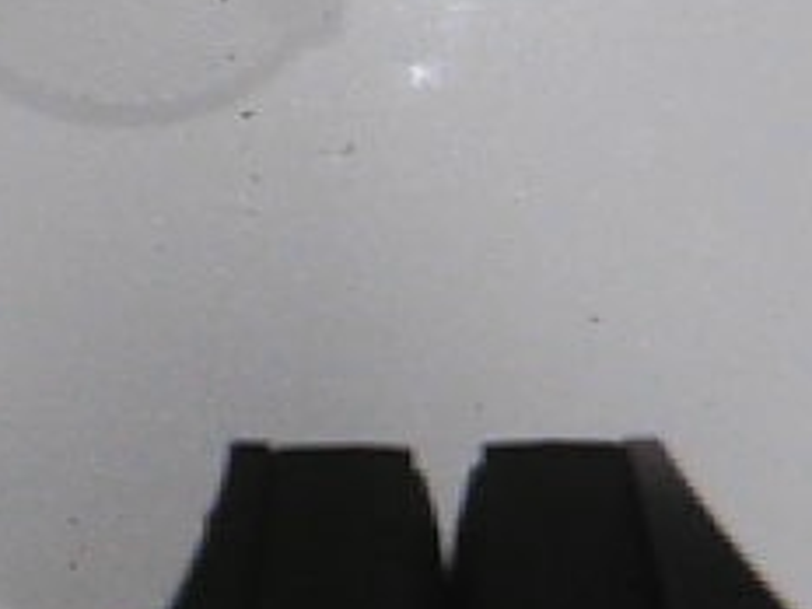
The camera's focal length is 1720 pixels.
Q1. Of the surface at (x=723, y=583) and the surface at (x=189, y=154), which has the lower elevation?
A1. the surface at (x=189, y=154)

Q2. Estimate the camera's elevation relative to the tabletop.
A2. about 33 cm

